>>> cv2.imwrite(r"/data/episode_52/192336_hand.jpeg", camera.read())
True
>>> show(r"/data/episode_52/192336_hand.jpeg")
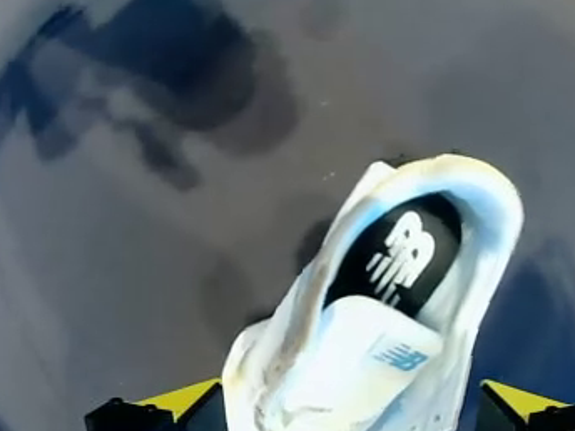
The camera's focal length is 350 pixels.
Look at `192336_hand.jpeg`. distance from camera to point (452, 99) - 0.246 metres
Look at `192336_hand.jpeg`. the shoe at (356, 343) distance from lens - 0.145 metres
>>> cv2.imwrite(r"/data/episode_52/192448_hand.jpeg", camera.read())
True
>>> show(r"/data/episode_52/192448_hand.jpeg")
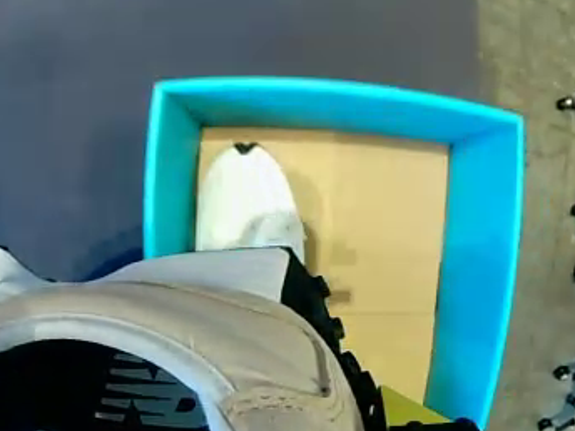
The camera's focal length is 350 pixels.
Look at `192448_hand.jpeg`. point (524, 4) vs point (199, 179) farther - point (524, 4)
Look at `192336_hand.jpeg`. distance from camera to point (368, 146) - 0.248 metres
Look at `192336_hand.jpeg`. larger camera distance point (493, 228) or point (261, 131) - point (261, 131)
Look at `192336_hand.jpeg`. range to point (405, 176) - 0.156 metres
